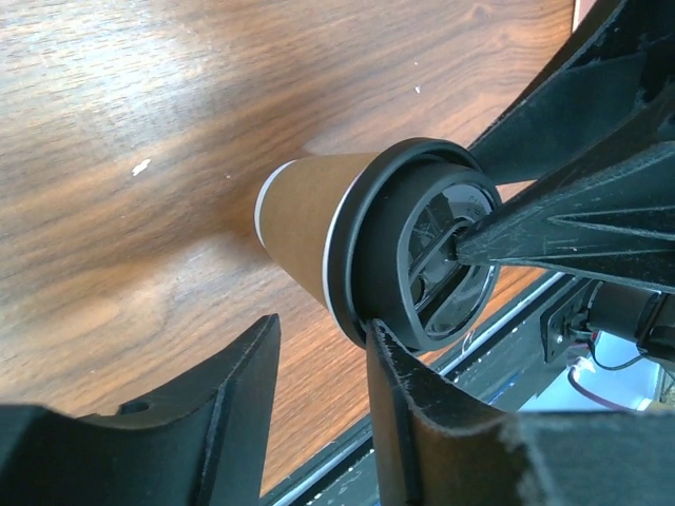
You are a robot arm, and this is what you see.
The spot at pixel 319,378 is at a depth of 279 millimetres.
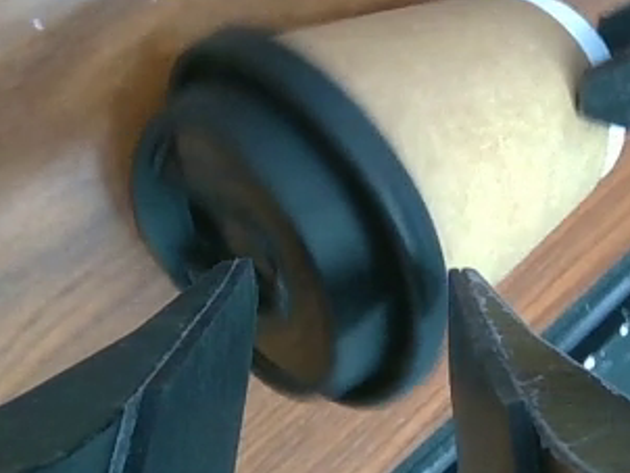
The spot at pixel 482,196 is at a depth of 170 millimetres.
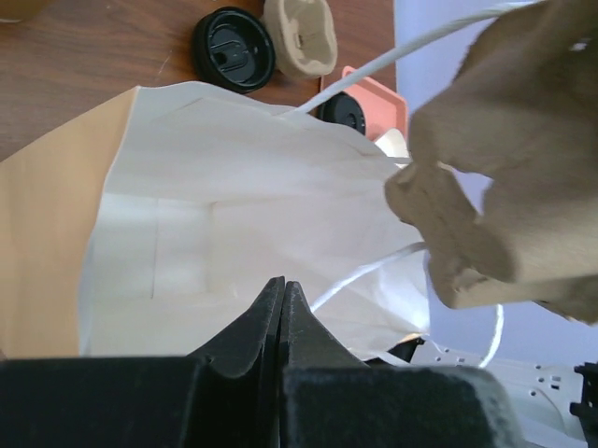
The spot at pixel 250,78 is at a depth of 425 millimetres.
